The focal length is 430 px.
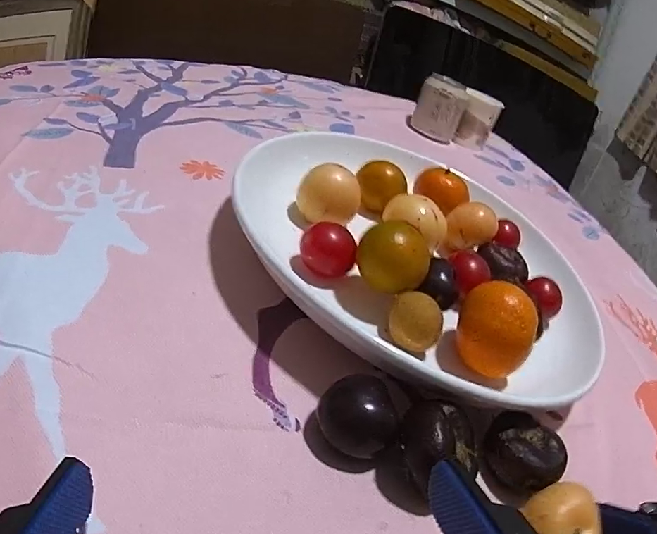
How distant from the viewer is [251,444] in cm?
14.9

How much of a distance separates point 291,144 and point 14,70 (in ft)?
1.51

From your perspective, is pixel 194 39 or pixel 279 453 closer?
pixel 279 453

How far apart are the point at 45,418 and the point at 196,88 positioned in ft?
1.53

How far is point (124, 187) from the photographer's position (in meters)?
0.26

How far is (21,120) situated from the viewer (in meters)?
0.31

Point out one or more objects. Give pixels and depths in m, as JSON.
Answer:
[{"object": "white plate", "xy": [575, 367], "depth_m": 0.222}, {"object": "counter", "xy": [153, 373], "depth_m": 0.158}]

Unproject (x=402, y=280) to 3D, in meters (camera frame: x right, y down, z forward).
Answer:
(0.035, 0.006, 0.205)

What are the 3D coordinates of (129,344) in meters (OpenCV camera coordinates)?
(-0.083, 0.031, 0.165)

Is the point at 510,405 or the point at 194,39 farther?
the point at 194,39

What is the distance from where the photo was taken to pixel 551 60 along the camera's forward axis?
1448 mm

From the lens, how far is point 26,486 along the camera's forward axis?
10.1 cm

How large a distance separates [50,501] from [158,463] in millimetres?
58

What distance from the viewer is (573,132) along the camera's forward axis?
1.54m

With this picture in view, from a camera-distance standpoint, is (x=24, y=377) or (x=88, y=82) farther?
(x=88, y=82)

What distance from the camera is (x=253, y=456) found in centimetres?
14.5

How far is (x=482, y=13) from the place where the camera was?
1.31 meters

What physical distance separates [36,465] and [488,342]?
0.19m
